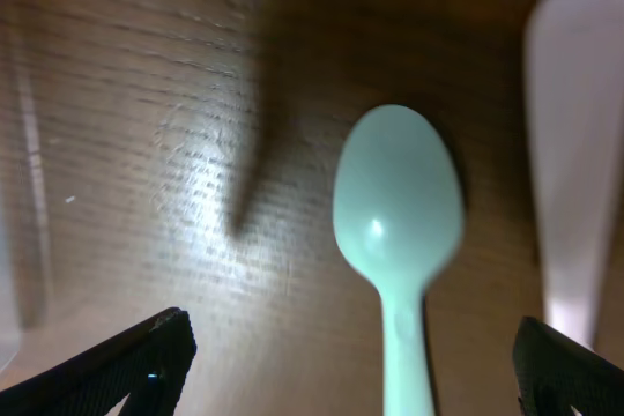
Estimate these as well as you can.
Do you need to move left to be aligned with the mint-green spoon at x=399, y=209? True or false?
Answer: false
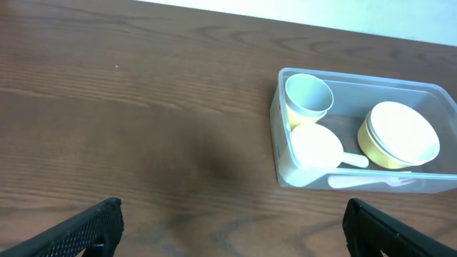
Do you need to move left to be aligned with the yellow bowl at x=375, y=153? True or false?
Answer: false
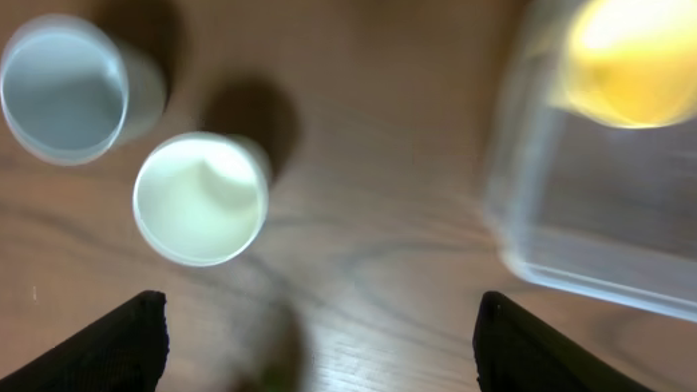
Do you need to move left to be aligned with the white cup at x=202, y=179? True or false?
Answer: true
